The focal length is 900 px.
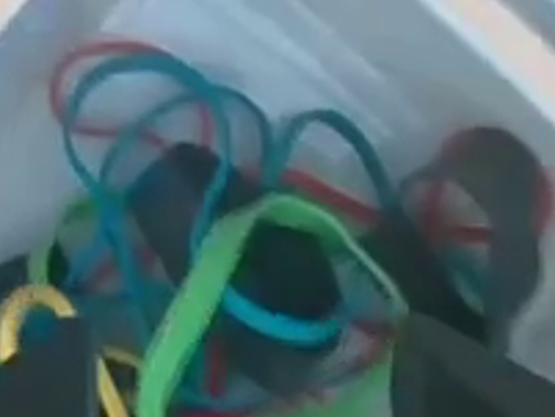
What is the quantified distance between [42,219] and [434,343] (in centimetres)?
12.2

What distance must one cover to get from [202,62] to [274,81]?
0.054 ft

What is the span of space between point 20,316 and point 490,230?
0.303 feet

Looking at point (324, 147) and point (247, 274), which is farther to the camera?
point (324, 147)

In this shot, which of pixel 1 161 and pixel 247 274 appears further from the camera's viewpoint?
pixel 1 161

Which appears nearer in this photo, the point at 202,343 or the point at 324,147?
the point at 202,343

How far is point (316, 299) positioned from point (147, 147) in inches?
2.15

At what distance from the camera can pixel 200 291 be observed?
157mm

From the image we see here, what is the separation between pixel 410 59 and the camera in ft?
0.609

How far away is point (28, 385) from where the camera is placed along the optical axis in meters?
0.081

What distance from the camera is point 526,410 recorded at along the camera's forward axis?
0.082m

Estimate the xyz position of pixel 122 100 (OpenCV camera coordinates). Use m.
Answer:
(-0.035, -0.024, 0.197)

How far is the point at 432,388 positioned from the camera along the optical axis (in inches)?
3.74

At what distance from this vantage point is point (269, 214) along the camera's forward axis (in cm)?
17.1

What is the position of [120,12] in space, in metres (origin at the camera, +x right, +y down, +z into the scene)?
(-0.035, -0.043, 0.196)

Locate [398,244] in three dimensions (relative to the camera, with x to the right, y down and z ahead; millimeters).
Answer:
(25, 8, 195)

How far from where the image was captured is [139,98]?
0.198m

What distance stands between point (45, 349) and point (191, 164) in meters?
0.093

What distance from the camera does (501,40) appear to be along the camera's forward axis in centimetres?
15.8

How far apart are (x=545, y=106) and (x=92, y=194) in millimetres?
90

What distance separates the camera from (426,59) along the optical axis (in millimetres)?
180
